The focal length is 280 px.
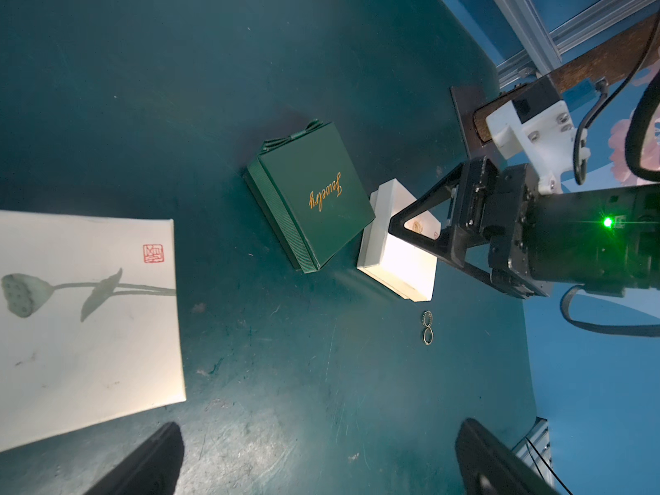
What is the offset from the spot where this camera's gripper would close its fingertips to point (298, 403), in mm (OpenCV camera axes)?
(-22, 60, 120)

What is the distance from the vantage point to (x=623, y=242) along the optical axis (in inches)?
5.94

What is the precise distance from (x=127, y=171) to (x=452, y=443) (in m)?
0.424

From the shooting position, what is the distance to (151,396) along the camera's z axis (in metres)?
0.131

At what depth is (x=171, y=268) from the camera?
0.148 m

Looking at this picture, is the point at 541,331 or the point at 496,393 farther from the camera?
the point at 541,331

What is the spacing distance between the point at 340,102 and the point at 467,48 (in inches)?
15.34

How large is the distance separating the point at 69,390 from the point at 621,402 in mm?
763

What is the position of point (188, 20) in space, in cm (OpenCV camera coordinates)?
(-9.9, -14.7, 19.7)

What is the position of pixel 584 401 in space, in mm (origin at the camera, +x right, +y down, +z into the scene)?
(478, 272, 523)

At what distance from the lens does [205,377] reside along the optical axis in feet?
0.562

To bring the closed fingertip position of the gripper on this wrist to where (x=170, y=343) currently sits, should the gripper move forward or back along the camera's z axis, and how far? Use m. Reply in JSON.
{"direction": "forward", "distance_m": 0.049}

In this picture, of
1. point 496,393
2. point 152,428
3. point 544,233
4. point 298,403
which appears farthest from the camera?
point 496,393

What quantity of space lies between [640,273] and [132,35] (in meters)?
0.308

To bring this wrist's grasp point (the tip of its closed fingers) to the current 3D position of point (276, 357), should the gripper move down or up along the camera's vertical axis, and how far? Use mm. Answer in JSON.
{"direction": "down", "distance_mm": 23}

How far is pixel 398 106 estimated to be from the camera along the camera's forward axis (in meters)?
0.354

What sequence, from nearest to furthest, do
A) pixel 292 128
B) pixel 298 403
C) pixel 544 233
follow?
pixel 544 233 → pixel 298 403 → pixel 292 128

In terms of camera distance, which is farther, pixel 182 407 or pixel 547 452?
pixel 547 452

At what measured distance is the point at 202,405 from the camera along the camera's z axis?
168 mm

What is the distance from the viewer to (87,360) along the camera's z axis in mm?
122

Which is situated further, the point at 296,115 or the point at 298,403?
the point at 296,115

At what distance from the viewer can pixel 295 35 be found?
0.260 m

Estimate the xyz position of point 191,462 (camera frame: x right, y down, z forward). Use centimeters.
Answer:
(-8.5, 12.3, 15.9)

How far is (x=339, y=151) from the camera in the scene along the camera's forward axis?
227 millimetres

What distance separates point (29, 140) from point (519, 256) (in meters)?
0.273

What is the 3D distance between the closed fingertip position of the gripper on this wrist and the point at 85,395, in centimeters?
11.2

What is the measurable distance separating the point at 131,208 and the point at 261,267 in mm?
88
